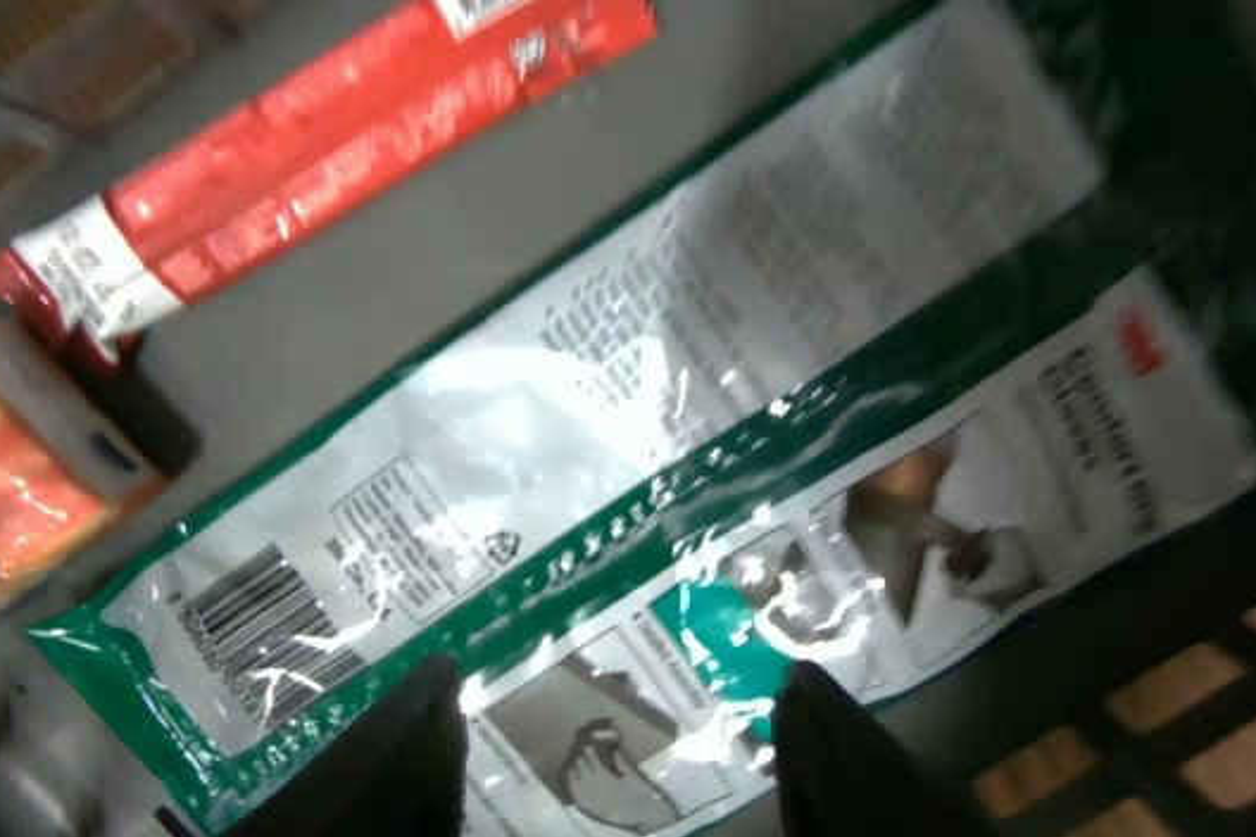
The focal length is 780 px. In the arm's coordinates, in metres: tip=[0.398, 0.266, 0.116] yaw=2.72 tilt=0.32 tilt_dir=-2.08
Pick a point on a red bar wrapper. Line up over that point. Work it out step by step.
Red bar wrapper: pixel (453, 63)
Going straight down, the gripper lands at: (609, 527)
Offset right in the image ≈ -0.034 m
Offset up in the image ≈ 0.101 m
Image right, in the arm's axes = (cos(yaw), sin(yaw)) = (cos(2.72), sin(2.72)) = (-0.912, 0.409)
Image up, in the arm's axes = (-sin(yaw), cos(yaw)) = (-0.409, -0.912)
Move = offset right × image right + offset up × image up = -0.034 × (-0.912, 0.409) + 0.101 × (-0.409, -0.912) = (-0.010, -0.106) m
Goal = tip + move = (0.398, 0.266) + (-0.010, -0.106) = (0.388, 0.160) m
Length of the move = √((-0.010)² + (-0.106)²) = 0.106 m
Already lined up (within 0.02 m)? 0.106 ≥ 0.02, so no
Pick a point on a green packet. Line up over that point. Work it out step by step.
Green packet: pixel (859, 345)
Going straight down, the gripper lands at: (609, 527)
Offset right in the image ≈ 0.052 m
Offset up in the image ≈ 0.042 m
Image right, in the arm's axes = (cos(yaw), sin(yaw)) = (cos(2.72), sin(2.72)) = (-0.912, 0.409)
Image up, in the arm's axes = (-sin(yaw), cos(yaw)) = (-0.409, -0.912)
Move = offset right × image right + offset up × image up = 0.052 × (-0.912, 0.409) + 0.042 × (-0.409, -0.912) = (-0.065, -0.017) m
Goal = tip + move = (0.398, 0.266) + (-0.065, -0.017) = (0.333, 0.249) m
Length of the move = √((-0.065)² + (-0.017)²) = 0.067 m
Already lined up (within 0.02 m)? 0.067 ≥ 0.02, so no
